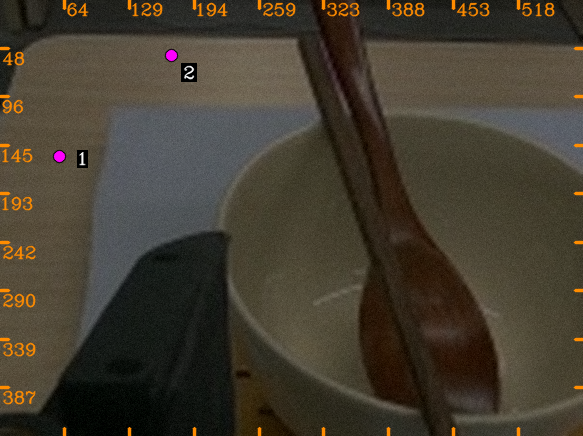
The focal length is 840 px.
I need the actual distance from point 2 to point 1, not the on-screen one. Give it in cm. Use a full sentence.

The segment joining point 2 and point 1 has a length of 10.2 cm.

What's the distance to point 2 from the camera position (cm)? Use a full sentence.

Measured from the camera, point 2 is 46.2 cm away.

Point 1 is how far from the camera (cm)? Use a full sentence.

From where the picture was taken, point 1 is about 38.9 cm away.

